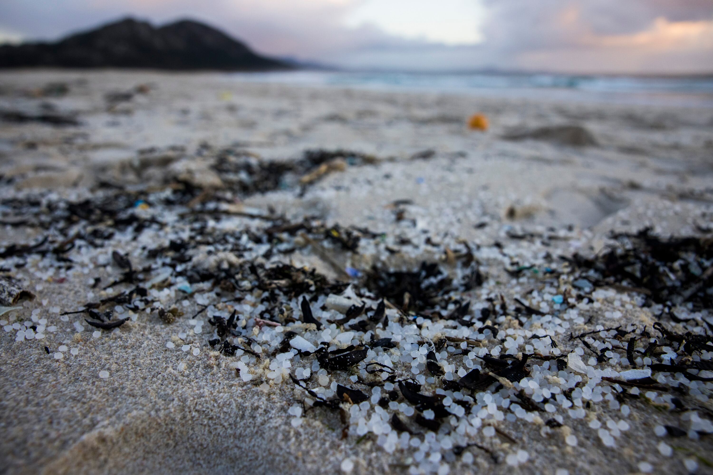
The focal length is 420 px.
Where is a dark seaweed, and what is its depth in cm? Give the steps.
Pixel: (341, 359)
Endpoints: (319, 363), (366, 355)
Apparent span = √((366 - 319)² + (363 - 355)²) = 48 px
True span ≈ 2.1 cm
Depth = focal length × true span / apparent span = 420 × 2.1 / 48 = 18.4 cm
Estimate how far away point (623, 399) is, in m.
0.172
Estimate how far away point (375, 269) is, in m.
0.256
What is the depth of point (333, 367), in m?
0.187
